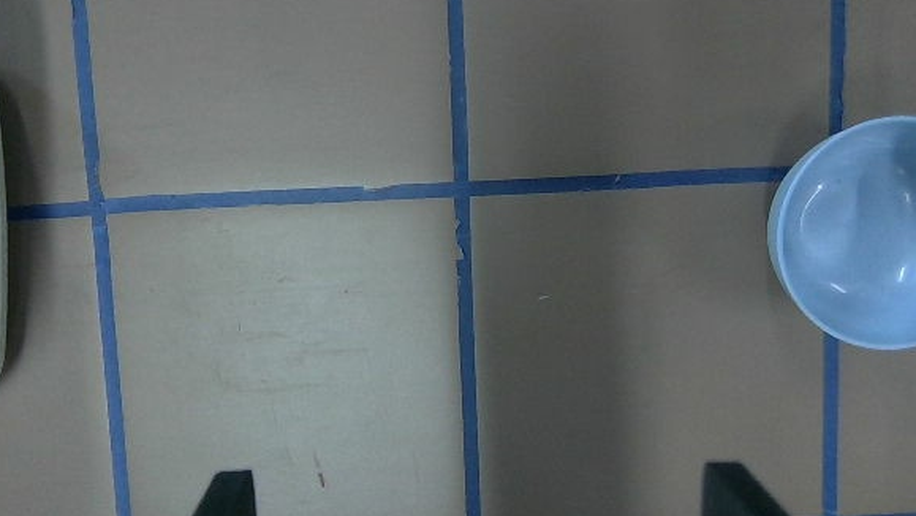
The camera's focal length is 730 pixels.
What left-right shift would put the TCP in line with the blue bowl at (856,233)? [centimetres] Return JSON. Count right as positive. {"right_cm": 26.8}
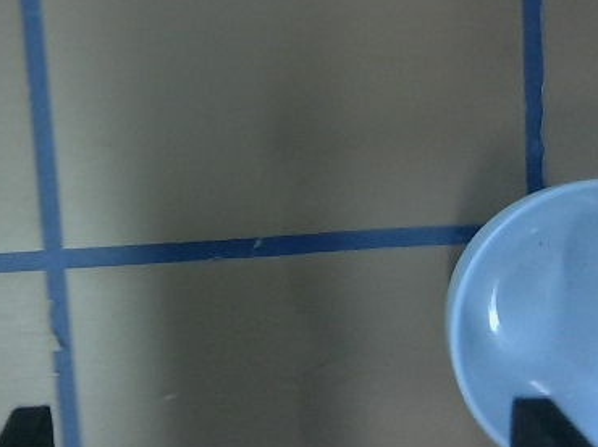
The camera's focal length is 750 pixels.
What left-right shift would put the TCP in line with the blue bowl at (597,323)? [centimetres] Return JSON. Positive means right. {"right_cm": 17.5}
